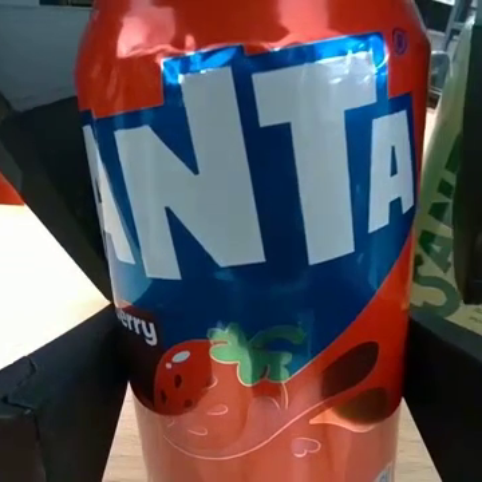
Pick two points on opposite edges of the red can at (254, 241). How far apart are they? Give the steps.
Physical span ≈ 5.6 cm
Opposite edges: (105, 241), (411, 241)
Span in pixels = 411 - 105 = 306 px
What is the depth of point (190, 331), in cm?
7.5
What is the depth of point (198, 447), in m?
0.08
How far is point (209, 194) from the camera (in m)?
0.07
